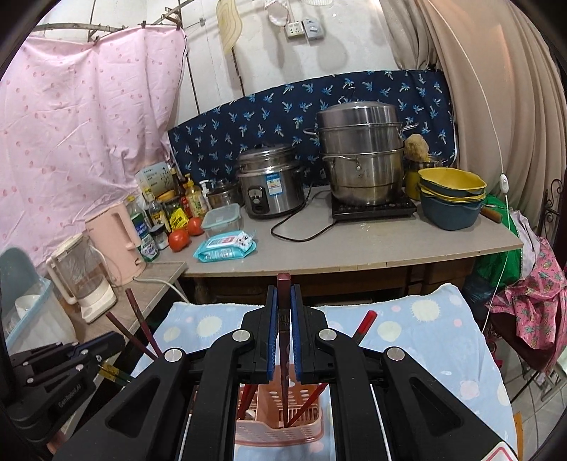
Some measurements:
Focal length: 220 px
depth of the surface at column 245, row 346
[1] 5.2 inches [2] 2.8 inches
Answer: 2
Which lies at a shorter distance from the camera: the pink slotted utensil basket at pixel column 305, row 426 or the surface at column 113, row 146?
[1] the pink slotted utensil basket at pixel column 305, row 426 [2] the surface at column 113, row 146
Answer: 1
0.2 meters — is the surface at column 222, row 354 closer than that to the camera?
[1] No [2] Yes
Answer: 2
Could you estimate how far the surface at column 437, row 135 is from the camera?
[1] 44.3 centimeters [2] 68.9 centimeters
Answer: 2
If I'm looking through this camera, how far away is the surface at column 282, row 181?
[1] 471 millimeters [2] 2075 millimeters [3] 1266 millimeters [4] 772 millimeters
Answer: 4
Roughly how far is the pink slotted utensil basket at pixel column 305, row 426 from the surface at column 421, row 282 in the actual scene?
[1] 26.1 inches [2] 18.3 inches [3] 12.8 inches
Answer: 1
